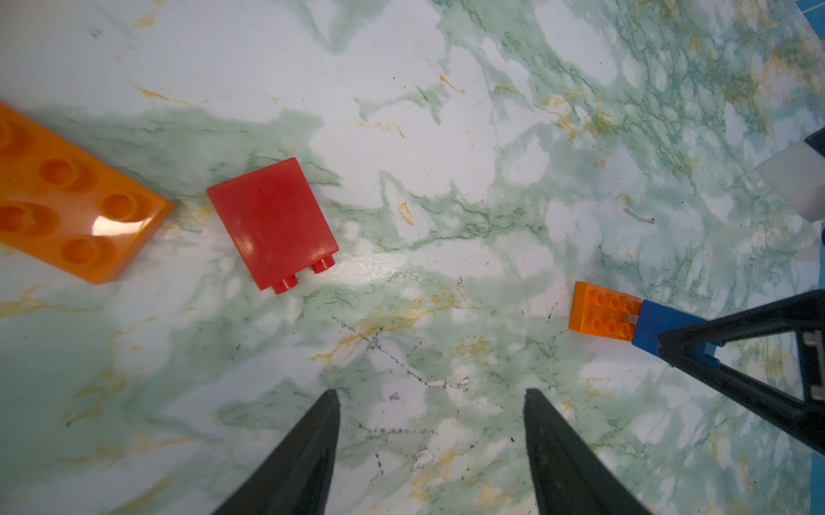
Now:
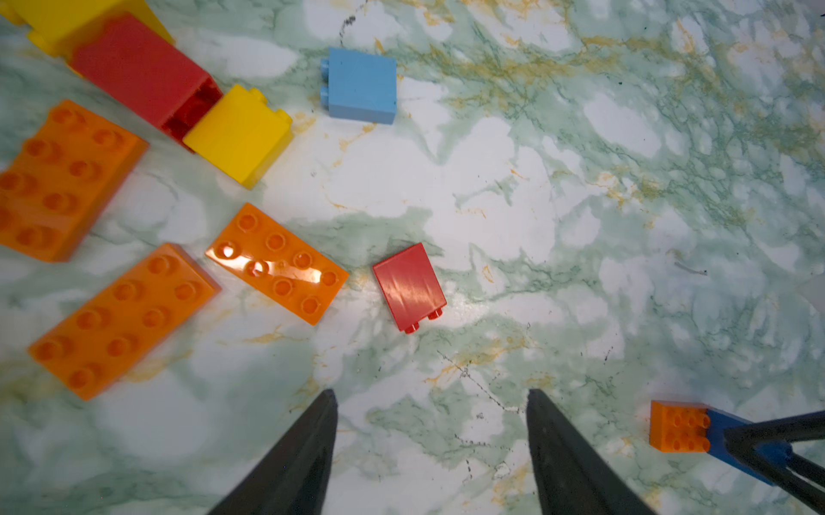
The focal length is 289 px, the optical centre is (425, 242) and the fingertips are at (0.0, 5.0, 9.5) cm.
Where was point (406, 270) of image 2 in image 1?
[267, 201]
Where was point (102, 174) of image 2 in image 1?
out of view
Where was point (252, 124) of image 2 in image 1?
out of view
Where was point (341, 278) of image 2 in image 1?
[148, 209]
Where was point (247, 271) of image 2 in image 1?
out of view
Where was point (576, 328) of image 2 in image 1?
[517, 283]
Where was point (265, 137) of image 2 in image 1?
out of view
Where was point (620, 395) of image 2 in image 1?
[563, 356]
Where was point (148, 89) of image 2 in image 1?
out of view
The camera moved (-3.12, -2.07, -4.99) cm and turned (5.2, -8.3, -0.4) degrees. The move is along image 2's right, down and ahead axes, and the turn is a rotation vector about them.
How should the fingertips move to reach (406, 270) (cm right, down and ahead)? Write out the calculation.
In image 1: (267, 201)
Lens distortion: small
Without the rotation = (267, 201) rotated by (-5.2, 8.3, 0.4) degrees = (319, 228)
Disparity in x = 319 − 406 = -87 px
Pixels from centre = 319 − 425 = -106 px
Depth = (focal length × move right − pixels from centre × move ahead) / disparity = (289 × (-3.12) − (-106) × (-4.99)) / (-87) = (-901.68 − 528.94) / (-87) = -1430.62 / (-87) = 16.4 cm
Right of the camera = (x − centre x) × depth / focal length = (406 − 425) × 16.4 / 289 = -1.1 cm
Down from the camera = (y − centre y) × depth / focal length = (270 − 242) × 16.4 / 289 = 1.6 cm
From the fingertips = (right, down, depth) − fingertips = (-1.1, 1.6, 16.4) − (0.0, 5.0, 9.5) = (-1.1, -3.4, 6.9) cm
Between the fingers? no
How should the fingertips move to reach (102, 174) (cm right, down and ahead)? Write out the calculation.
In image 1: out of view, so can't triangulate
Depth by eye ≈ 13.3 cm
Right of the camera ≈ -15.0 cm
Down from the camera ≈ -2.9 cm
From the fingertips = (right, down, depth) − fingertips = (-15.0, -2.9, 13.3) − (0.0, 5.0, 9.5) = (-15.0, -7.9, 3.8) cm
Between the fingers? no
